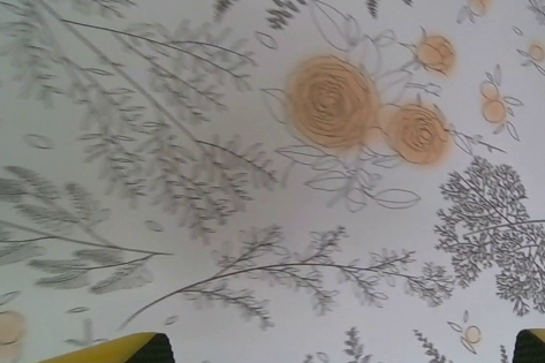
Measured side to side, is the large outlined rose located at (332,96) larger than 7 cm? nope
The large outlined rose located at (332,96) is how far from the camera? 18.7 cm
